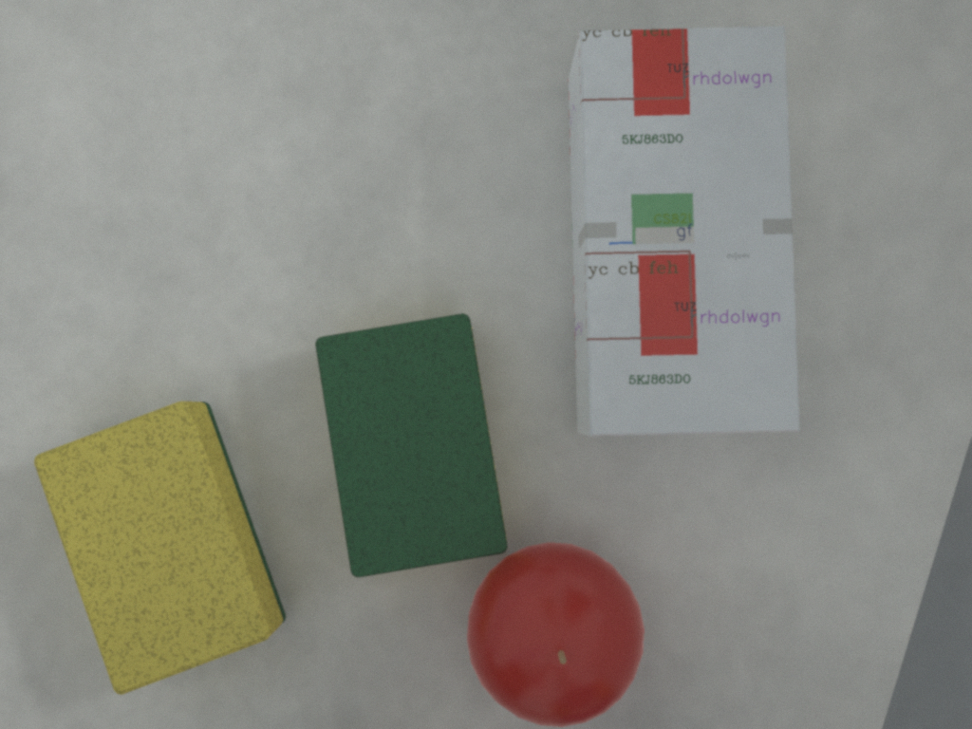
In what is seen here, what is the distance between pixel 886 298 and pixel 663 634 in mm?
191

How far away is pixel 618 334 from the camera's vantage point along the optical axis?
15.12 inches

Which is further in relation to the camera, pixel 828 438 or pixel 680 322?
pixel 828 438

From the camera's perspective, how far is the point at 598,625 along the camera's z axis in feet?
1.22

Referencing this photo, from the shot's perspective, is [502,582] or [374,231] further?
[374,231]

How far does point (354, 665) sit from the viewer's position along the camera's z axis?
43.6 cm

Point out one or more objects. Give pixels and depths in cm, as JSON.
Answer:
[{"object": "box", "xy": [682, 233], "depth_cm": 38.6}]

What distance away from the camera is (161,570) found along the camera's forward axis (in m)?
0.40

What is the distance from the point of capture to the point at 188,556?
1.327 ft

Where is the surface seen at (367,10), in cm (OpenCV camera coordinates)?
(-5.7, -17.1, 45.1)

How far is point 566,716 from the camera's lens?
0.38 meters

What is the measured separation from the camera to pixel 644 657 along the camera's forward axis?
43.6cm

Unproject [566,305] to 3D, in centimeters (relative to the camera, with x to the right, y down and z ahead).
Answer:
(3.8, -2.8, 44.4)

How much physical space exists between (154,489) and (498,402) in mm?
159

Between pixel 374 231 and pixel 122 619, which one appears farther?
pixel 374 231

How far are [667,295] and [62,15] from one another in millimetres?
321

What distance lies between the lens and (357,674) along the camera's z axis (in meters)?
0.44
